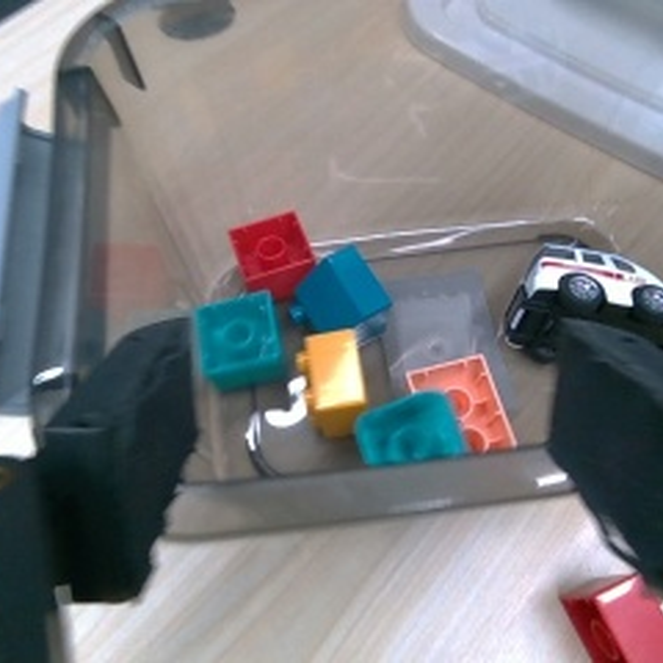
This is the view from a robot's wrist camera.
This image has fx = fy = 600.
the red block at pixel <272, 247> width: 3 cm
